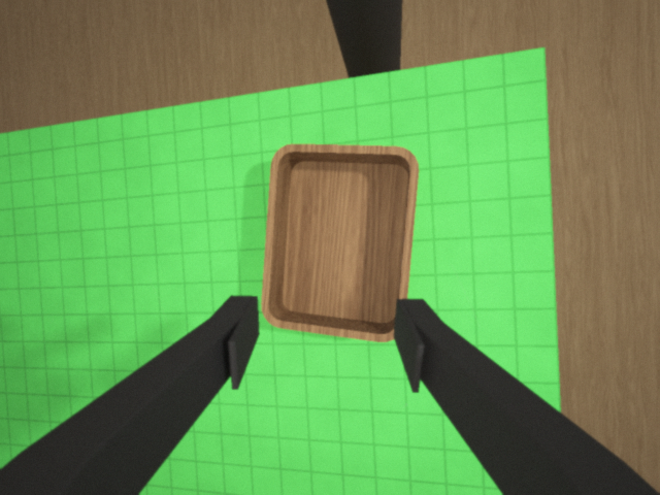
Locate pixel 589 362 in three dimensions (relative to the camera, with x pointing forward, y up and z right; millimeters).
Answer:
(1096, -391, 881)

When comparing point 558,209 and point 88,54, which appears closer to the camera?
point 558,209

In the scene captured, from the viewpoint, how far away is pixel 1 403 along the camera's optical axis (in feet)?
1.53

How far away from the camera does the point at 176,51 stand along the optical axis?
1.37 meters

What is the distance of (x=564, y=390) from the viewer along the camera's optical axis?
3.653ft

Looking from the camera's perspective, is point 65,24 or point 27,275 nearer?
point 27,275

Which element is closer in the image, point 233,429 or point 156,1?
point 233,429

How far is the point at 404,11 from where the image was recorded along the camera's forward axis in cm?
118.2

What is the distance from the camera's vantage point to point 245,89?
51.73 inches

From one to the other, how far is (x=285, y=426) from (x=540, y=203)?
1.214 ft

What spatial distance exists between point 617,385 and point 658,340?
194mm

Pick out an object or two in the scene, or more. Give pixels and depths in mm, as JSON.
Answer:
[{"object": "tray", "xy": [338, 238], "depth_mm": 358}]

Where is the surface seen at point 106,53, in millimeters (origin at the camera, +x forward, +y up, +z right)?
(1441, 868, -997)

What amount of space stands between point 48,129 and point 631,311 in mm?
1560

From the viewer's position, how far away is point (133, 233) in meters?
0.41

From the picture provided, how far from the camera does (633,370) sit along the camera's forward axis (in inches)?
42.15

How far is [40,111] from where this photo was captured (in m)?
1.52

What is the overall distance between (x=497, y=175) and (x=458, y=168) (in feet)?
0.13
